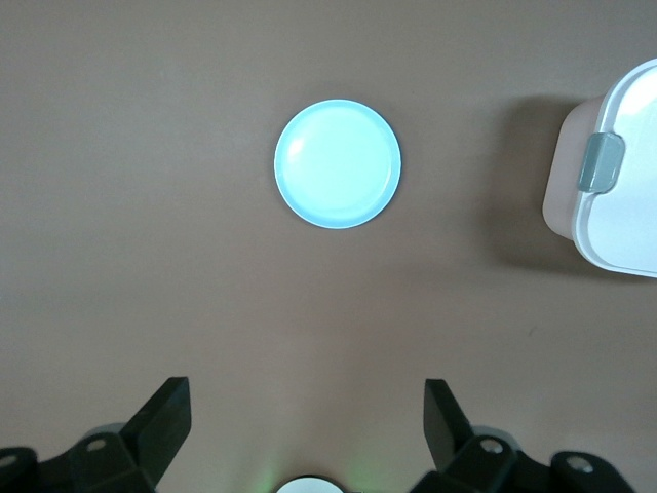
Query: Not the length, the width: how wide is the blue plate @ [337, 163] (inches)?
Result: Roughly 7.4 inches.
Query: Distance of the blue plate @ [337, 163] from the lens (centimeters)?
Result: Roughly 59.1 centimeters.
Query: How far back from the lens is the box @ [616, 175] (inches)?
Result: Roughly 17.4 inches.
